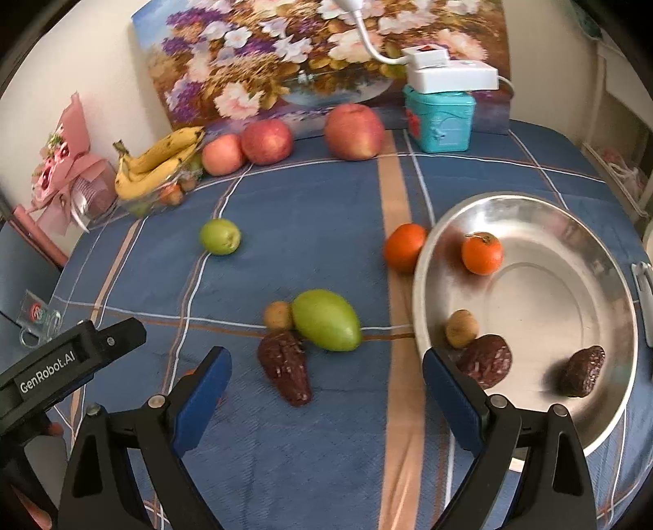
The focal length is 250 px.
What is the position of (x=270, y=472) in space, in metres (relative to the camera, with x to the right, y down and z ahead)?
(-0.039, 0.136, 0.135)

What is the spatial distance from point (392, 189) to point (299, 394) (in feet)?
0.677

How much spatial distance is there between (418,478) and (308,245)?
20.9 centimetres

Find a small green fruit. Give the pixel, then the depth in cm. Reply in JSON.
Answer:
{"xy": [220, 236], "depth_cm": 22.9}

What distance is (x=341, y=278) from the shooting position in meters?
0.204

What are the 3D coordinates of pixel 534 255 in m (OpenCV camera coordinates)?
(0.193, -0.023, 0.171)

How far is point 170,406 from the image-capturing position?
0.063 meters

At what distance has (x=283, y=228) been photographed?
24.6 cm

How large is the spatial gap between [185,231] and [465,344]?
333 millimetres

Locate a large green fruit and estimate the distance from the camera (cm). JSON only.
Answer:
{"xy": [327, 320], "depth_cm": 15.8}

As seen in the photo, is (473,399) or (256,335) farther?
(256,335)

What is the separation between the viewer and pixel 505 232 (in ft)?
0.605

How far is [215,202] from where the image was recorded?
305 mm

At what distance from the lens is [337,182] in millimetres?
265

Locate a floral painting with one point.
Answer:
[285,53]

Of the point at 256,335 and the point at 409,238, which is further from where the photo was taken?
the point at 256,335

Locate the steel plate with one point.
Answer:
(544, 292)

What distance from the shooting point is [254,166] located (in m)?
0.334

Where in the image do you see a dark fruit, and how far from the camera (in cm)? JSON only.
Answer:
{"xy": [285, 367], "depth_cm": 15.3}

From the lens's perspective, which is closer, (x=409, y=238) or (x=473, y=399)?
(x=473, y=399)

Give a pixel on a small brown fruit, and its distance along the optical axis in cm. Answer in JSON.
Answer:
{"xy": [461, 328], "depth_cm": 14.5}

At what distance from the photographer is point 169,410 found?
0.061 metres

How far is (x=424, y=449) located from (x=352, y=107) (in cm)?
34.2
